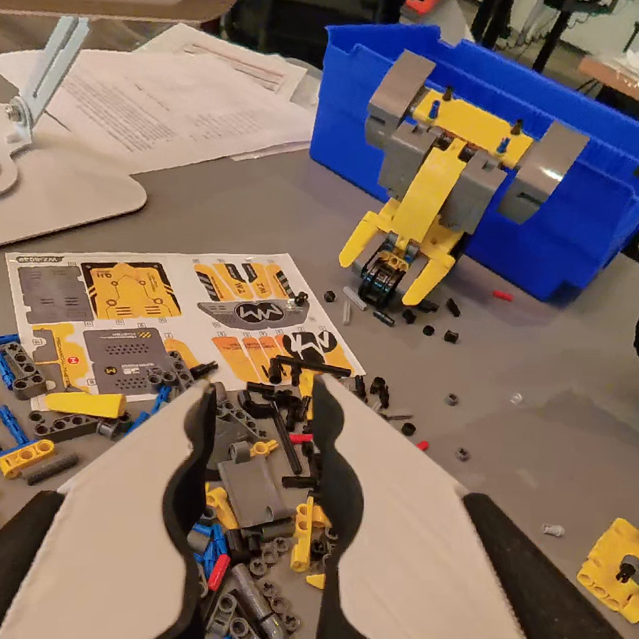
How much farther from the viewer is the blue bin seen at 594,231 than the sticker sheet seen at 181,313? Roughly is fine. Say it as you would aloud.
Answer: Four inches
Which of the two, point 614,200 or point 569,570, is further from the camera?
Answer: Point 614,200
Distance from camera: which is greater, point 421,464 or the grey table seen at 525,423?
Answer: The grey table seen at 525,423
